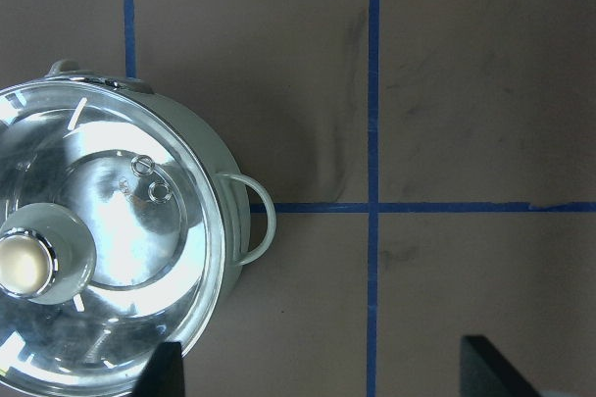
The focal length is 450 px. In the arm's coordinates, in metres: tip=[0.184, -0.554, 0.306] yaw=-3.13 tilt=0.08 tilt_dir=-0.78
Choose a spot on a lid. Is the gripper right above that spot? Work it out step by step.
Lid: at (72, 160)
Where the gripper would land: (315, 226)
Gap right in the image ≈ -0.204 m
Gap up in the image ≈ 0.071 m
Image right, in the arm's axes = (cos(yaw), sin(yaw)) = (cos(-3.13), sin(-3.13)) = (-1.000, -0.012)
Image up, in the arm's axes = (-sin(yaw), cos(yaw)) = (0.012, -1.000)
Move = gap right × image right + gap up × image up = -0.204 × (-1.000, -0.012) + 0.071 × (0.012, -1.000) = (0.205, -0.069) m
Target = tip + move = (0.184, -0.554) + (0.205, -0.069) = (0.389, -0.623) m
Distance to move = √(0.205² + (-0.069)²) = 0.216 m
Lined up (within 0.02 m)? 0.216 ≥ 0.02, so no
